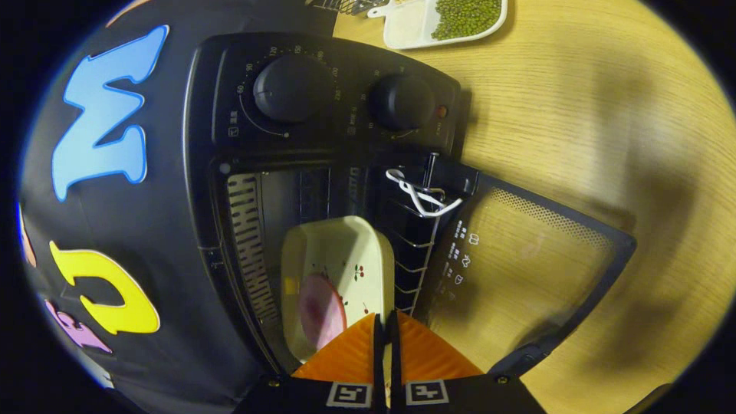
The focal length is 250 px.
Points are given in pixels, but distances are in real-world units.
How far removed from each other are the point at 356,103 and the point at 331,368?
5.50 inches

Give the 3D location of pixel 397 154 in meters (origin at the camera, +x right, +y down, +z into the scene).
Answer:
(0.018, -0.036, 0.145)

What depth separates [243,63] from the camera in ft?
0.25

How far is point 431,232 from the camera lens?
14.9cm

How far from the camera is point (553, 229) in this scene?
4.54 inches

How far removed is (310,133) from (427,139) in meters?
0.08

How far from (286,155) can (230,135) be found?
30 mm

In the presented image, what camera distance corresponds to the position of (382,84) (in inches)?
4.48

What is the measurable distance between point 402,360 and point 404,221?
0.327ft

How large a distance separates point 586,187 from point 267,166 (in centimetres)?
18.0

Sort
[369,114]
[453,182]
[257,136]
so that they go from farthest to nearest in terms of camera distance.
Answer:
[453,182] → [369,114] → [257,136]

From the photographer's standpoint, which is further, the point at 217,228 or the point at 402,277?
the point at 402,277

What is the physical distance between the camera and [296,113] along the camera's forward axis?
3.66 inches

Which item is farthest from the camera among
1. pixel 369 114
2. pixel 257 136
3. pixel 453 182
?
pixel 453 182

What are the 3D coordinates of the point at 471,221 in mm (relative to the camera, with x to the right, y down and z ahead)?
(76, 12, 169)

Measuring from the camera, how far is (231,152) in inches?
3.73

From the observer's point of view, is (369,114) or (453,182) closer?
(369,114)

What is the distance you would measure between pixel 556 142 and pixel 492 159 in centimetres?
5.3

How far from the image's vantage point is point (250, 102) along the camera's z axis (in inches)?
3.47

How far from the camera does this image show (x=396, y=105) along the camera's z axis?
0.377 ft

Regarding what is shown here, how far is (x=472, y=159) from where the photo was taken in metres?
0.18

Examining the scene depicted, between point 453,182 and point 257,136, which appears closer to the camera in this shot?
point 257,136

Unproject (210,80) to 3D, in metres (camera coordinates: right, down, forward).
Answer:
(-0.067, -0.061, 0.074)
